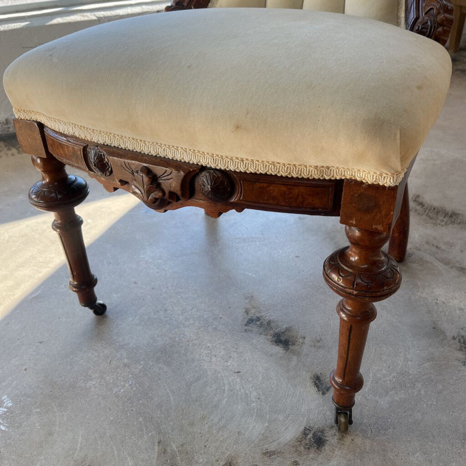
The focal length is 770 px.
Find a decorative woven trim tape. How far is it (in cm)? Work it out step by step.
Position in the image: (215, 159)
Edges: (16, 117), (396, 184)
Span in pixels = sqrt((396 - 16)^2 + (184 - 117)^2) = 386 px
Physical span ≈ 44.6 cm
Depth = focal length * physical span / span in pixels = 770 * 44.6 / 386 = 89.0 cm
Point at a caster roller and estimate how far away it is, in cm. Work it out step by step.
Position in the image: (343, 417)
Edges: (342, 406), (345, 431)
Span in pixels = sqrt((345 - 342)^2 + (431 - 406)^2) = 25 px
Physical span ≈ 3.5 cm
Depth = focal length * physical span / span in pixels = 770 * 3.5 / 25 = 107.8 cm
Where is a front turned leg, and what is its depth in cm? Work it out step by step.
Position in the image: (357, 308)
Edges: (340, 430), (367, 230)
Span in pixels = sqrt((367 - 340)^2 + (430 - 230)^2) = 202 px
Physical span ≈ 24.3 cm
Depth = focal length * physical span / span in pixels = 770 * 24.3 / 202 = 92.6 cm
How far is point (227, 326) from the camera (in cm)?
125.6
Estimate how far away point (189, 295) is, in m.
1.335
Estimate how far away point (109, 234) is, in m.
1.546
